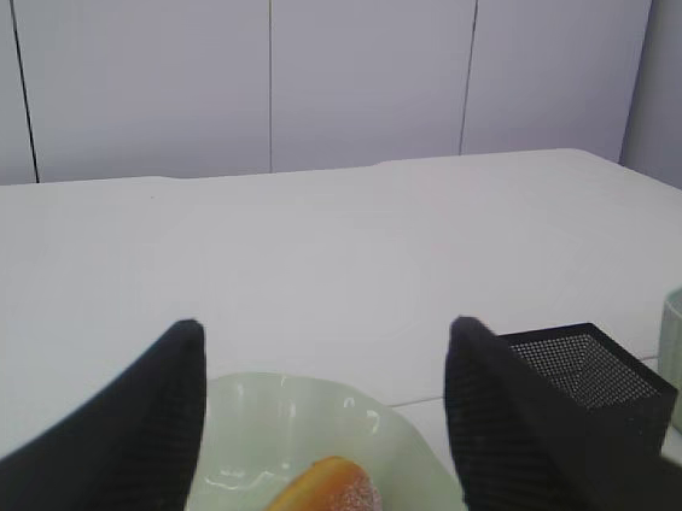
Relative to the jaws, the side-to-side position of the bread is 7 mm right.
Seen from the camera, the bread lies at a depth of 311 mm.
